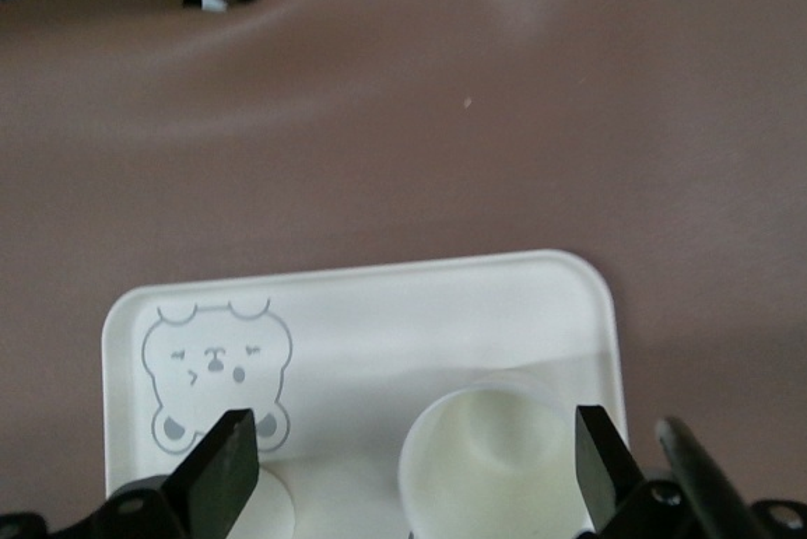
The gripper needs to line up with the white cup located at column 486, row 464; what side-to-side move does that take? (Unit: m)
Roughly 0.031 m right.
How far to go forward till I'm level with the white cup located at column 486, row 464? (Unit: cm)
The white cup located at column 486, row 464: 12.0 cm.
